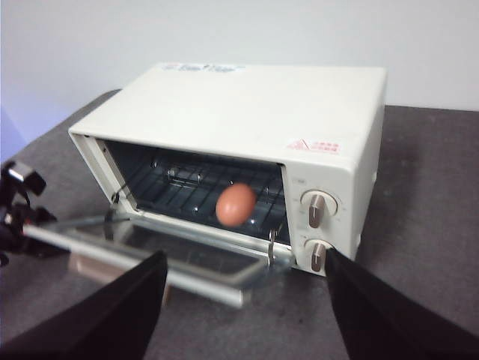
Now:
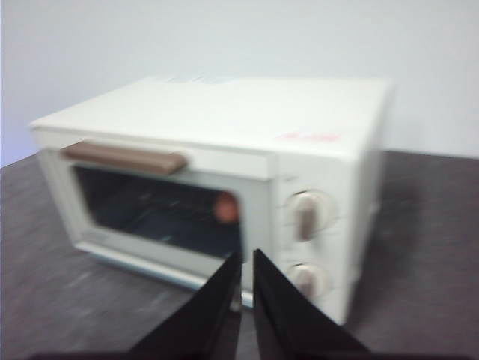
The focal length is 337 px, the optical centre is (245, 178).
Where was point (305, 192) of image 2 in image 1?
[314, 190]
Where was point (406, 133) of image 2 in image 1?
[406, 89]
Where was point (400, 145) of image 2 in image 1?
[401, 100]
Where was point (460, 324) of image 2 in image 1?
[447, 271]
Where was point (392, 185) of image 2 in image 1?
[393, 144]
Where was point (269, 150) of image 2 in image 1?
[282, 160]
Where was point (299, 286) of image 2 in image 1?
[313, 256]
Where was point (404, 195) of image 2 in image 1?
[404, 154]
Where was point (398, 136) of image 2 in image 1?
[399, 92]
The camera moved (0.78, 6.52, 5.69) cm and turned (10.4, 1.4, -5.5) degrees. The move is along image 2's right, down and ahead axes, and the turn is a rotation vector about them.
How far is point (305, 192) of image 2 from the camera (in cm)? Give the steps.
In image 1: (314, 190)
Lens distortion: small
Corrected for the turn = (314, 190) rotated by (-10.4, -1.4, 5.5) degrees = (303, 258)
Disparity in y = 258 − 192 = 66 px
Pixels from centre = 258 − 178 = 80 px
Depth = (focal length × move down − pixels from centre × move ahead) / disparity = (337 × 6.52 − 80 × 5.69) / 66 = (2197.24 − 455.2) / 66 = 1742.04 / 66 = 26.4 cm
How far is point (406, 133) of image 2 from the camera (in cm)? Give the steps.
In image 1: (406, 89)
Lens distortion: small
Corrected for the turn = (406, 89) rotated by (-10.4, -1.4, 5.5) degrees = (397, 167)
Disparity in y = 167 − 133 = 34 px
Pixels from centre = 167 − 178 = -11 px
Depth = (focal length × move down − pixels from centre × move ahead) / disparity = (337 × 6.52 − (-11) × 5.69) / 34 = (2197.24 − (-62.59)) / 34 = 2259.83 / 34 = 66.5 cm
